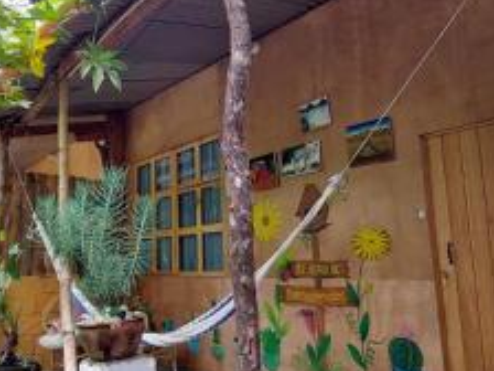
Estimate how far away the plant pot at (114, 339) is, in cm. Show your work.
Opposite edges: (75, 337), (145, 329)
Actual size: about 34.9 cm
Size in pixels = sqrt((145 - 75)^2 + (337 - 329)^2) = 70 px
Focal length: about 500 px
Distance = focal length * actual size / size in pixels = 500 * 34.9 / 70 = 249.3 cm
